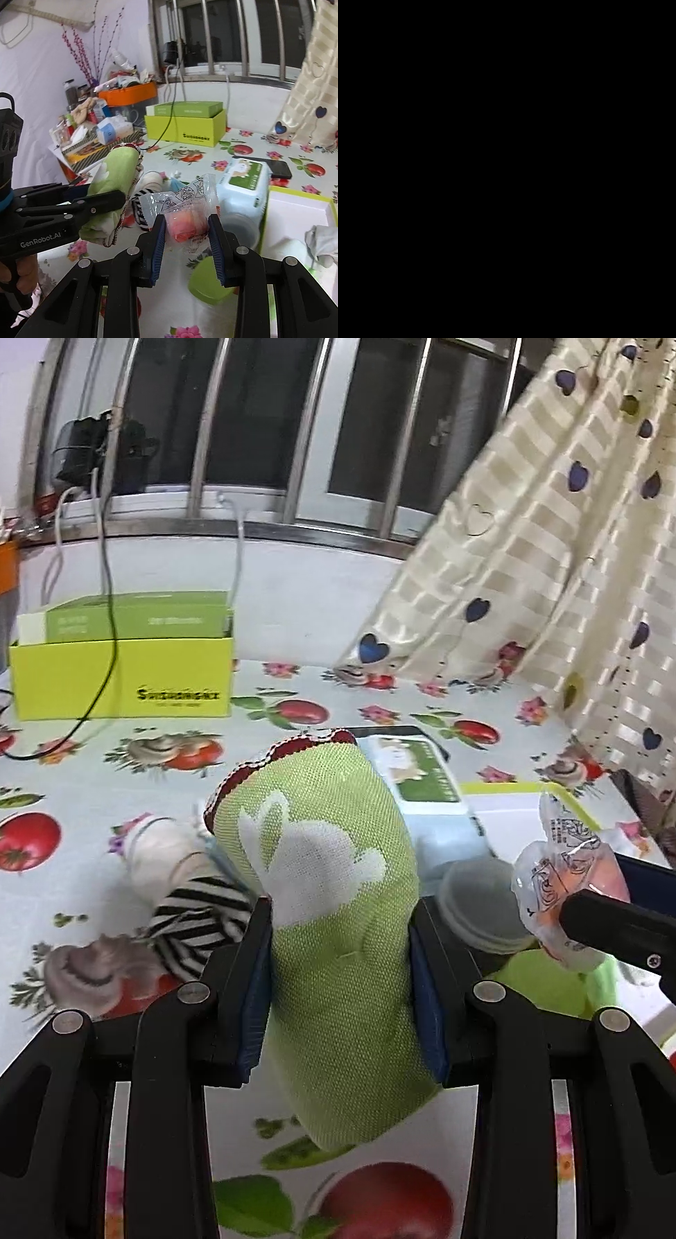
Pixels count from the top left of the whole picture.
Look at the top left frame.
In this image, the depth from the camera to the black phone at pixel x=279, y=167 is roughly 0.360 m.
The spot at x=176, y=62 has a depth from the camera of 0.639 m.
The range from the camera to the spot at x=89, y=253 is 0.250 m.
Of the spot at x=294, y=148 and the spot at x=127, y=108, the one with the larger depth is the spot at x=127, y=108.
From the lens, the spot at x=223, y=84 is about 0.549 m away.
